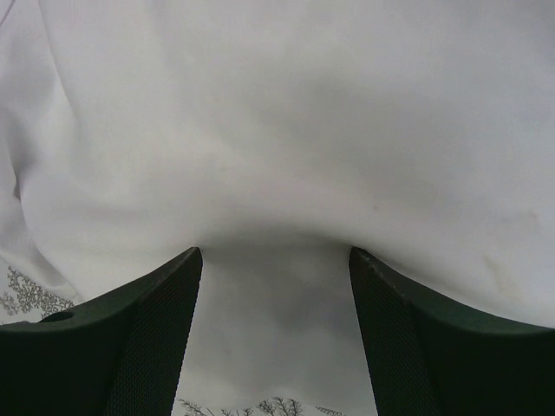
Query: the point at (173, 386) further than 30 cm from cam
Yes or no?
Result: no
Query: Tell which is farther away: the point at (233, 203) or the point at (22, 74).
Result: the point at (22, 74)
Query: how about the point at (201, 192), is it farther than 20 cm from the camera
Yes or no?
Result: no
Query: Given the point at (512, 251) and the point at (391, 321), return the one closer to the camera.
Result: the point at (391, 321)
Query: how far is it the point at (233, 203) to the point at (173, 386)
Roughly is fine.
Result: 8 cm
Query: depth from camera for the point at (192, 229)
Roughly is fine.
Result: 17 cm
